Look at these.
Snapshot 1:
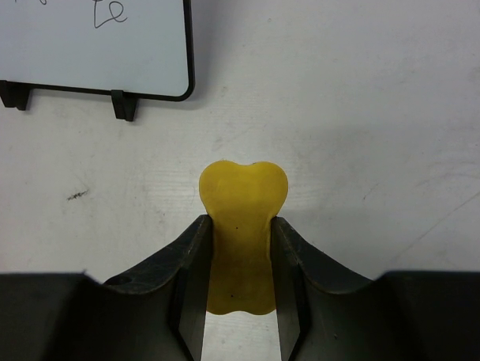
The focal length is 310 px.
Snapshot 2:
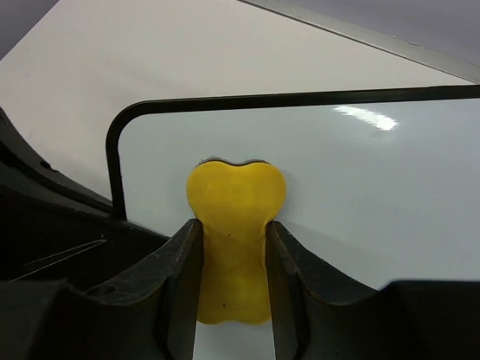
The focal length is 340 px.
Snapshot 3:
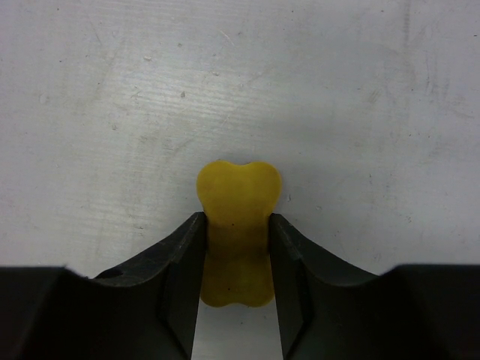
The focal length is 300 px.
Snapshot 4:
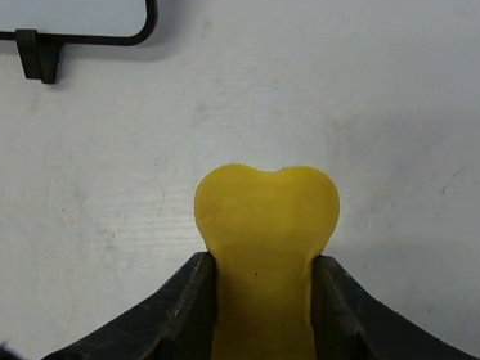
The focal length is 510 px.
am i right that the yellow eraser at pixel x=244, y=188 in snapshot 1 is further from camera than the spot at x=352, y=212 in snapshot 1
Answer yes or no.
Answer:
no
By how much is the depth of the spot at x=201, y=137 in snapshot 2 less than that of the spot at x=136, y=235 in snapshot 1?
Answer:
185 millimetres
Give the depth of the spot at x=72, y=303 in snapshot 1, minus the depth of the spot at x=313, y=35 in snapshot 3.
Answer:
-118 millimetres
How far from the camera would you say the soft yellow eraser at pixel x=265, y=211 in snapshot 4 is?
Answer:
137 millimetres
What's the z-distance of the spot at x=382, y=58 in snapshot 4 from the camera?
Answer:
306 millimetres
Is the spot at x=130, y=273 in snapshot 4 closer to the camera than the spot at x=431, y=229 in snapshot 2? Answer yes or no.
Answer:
no
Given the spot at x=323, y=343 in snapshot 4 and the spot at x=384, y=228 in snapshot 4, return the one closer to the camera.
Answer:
the spot at x=323, y=343 in snapshot 4
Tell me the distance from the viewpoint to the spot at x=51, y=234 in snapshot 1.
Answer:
351 millimetres
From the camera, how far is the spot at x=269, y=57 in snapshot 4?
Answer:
320 millimetres
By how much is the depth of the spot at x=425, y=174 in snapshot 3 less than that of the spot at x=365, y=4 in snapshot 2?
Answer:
201 millimetres
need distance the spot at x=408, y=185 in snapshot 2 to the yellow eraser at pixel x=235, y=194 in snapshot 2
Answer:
78 millimetres
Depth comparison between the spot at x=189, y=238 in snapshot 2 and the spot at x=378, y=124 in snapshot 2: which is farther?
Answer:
the spot at x=378, y=124 in snapshot 2
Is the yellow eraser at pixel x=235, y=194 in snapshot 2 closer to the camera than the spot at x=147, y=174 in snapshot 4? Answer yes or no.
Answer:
yes
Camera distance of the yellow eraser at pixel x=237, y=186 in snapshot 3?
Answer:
136 millimetres
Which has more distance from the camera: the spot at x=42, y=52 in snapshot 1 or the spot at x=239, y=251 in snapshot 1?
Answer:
the spot at x=42, y=52 in snapshot 1
